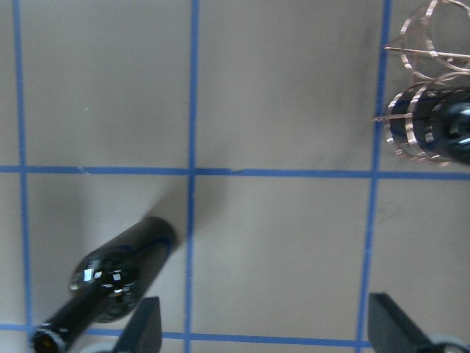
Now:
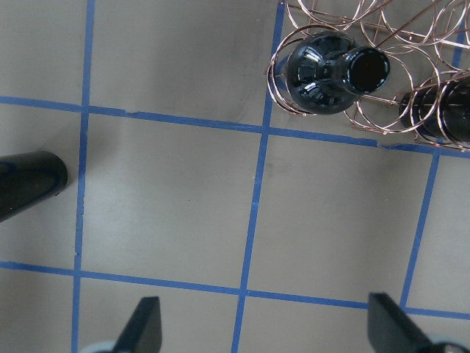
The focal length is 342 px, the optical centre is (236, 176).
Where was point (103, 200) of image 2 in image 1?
[211, 260]
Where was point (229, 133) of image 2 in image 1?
[336, 182]
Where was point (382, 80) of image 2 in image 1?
out of view
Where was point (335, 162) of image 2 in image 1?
[449, 202]
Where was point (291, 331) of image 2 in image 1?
out of view
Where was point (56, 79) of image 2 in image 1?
[160, 144]
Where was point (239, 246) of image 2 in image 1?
[354, 296]
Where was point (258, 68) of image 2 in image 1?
[363, 114]
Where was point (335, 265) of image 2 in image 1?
[457, 308]
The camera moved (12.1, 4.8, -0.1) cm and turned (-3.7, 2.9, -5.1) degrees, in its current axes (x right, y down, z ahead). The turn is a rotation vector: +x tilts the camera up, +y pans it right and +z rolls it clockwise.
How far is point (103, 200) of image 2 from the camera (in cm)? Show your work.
Same point in image 1: (211, 260)
Lens distortion: small
Corrected for the turn = (211, 260) rotated by (3.7, -2.9, 5.1) degrees = (188, 234)
Shift in x = 188 - 103 = 85 px
Pixels from centre = 188 - 236 = -48 px
Depth = (focal length * move right - pixels from centre * move ahead) / shift = (342 * 12.1 - (-48) * (-0.1)) / 85 = (4138.2 - 4.8) / 85 = 4133.4 / 85 = 48.6 cm
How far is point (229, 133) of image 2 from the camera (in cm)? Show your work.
Same point in image 1: (336, 182)
Lens distortion: small
Corrected for the turn = (336, 182) rotated by (3.7, -2.9, 5.1) degrees = (318, 168)
Shift in x = 318 - 229 = 89 px
Pixels from centre = 318 - 236 = 82 px
Depth = (focal length * move right - pixels from centre * move ahead) / shift = (342 * 12.1 - 82 * (-0.1)) / 89 = (4138.2 - (-8.2)) / 89 = 4146.4 / 89 = 46.6 cm
